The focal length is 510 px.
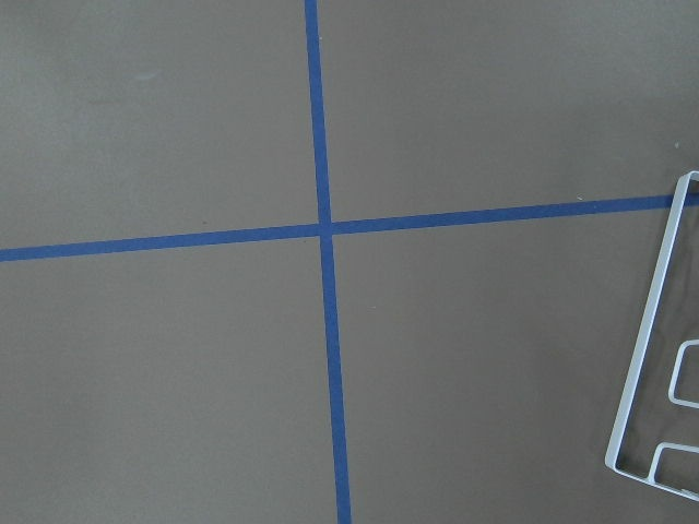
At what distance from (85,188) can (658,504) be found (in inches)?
19.82

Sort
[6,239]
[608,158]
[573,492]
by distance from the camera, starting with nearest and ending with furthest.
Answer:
[573,492] < [608,158] < [6,239]

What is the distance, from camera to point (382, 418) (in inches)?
15.19

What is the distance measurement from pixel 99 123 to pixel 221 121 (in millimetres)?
104

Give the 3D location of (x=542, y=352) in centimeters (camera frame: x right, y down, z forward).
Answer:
(14.5, 6.6, 38.2)

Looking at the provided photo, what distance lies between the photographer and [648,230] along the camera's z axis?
0.39 meters

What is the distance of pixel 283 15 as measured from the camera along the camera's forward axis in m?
0.42

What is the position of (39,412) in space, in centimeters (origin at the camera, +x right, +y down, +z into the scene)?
(-24.7, 11.8, 40.4)

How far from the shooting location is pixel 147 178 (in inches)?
16.39

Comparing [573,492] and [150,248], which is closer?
[573,492]

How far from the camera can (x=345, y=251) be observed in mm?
400

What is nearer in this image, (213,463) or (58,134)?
(213,463)

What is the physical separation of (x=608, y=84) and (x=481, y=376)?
250 mm

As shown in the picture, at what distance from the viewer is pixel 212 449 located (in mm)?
392

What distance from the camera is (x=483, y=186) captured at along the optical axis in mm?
398

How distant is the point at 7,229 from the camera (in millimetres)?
420

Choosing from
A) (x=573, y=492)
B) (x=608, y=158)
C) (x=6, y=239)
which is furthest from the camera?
(x=6, y=239)

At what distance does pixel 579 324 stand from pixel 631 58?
0.22 meters

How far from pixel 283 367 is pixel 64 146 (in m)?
0.26

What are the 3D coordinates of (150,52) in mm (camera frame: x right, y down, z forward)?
(-168, -179, 428)

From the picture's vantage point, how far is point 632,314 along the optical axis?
37.9 cm

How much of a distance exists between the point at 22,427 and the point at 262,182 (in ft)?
0.90
